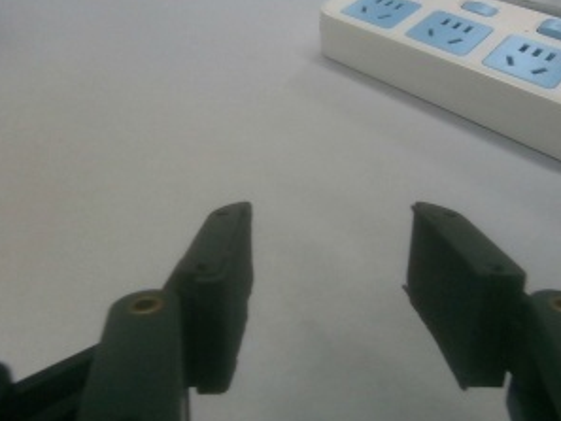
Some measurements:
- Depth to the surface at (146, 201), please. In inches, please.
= 7.5
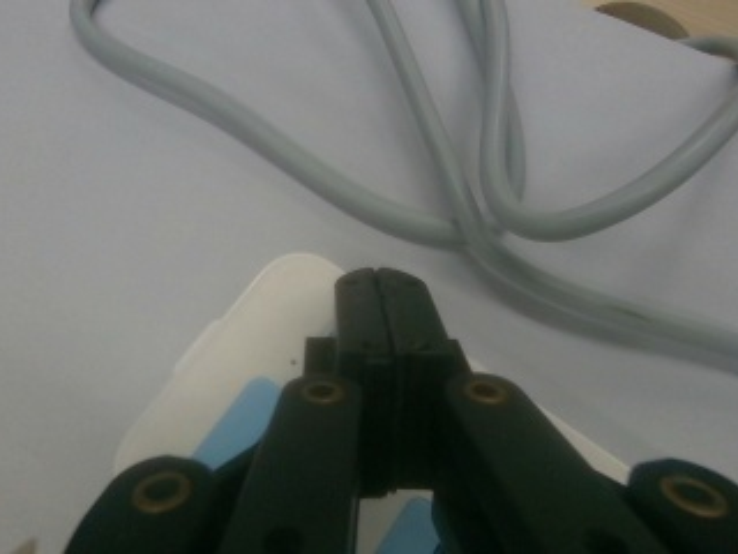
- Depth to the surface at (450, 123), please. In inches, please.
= 6.7
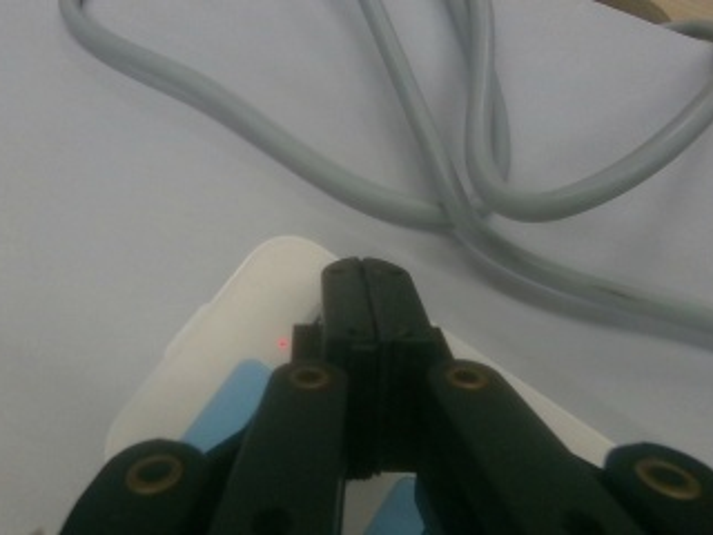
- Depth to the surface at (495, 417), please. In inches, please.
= 2.5
